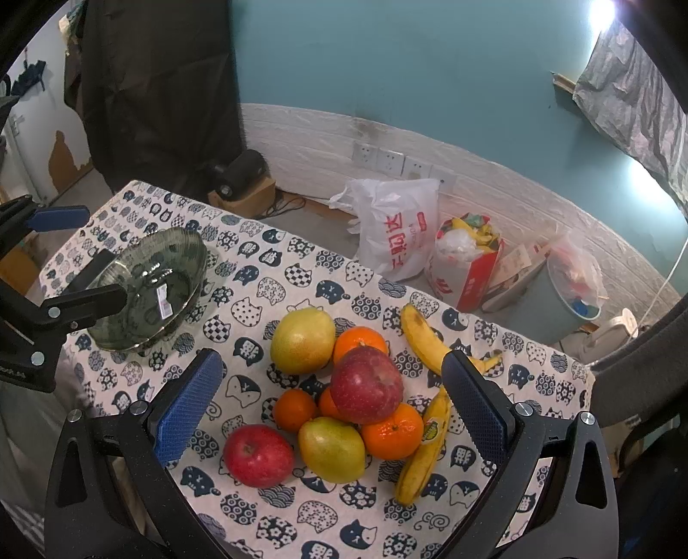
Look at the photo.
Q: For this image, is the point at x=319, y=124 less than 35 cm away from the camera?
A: No
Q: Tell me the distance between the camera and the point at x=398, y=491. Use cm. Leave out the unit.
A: 20.0
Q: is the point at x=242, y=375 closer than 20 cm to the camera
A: No
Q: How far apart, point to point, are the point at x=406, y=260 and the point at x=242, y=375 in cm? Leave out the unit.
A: 62.2
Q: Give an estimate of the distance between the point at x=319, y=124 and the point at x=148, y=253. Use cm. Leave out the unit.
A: 66.4
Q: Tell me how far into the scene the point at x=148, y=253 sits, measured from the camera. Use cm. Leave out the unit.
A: 41.1
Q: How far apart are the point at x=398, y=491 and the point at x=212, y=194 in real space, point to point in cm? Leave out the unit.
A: 107.2
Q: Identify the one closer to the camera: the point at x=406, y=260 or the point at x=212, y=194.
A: point at x=406, y=260
